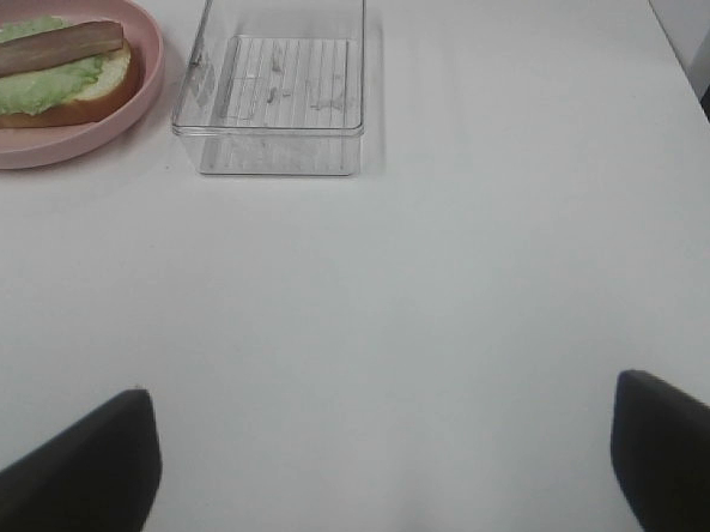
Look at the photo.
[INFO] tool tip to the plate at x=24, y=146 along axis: 0.358 metres
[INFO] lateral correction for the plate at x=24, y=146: left
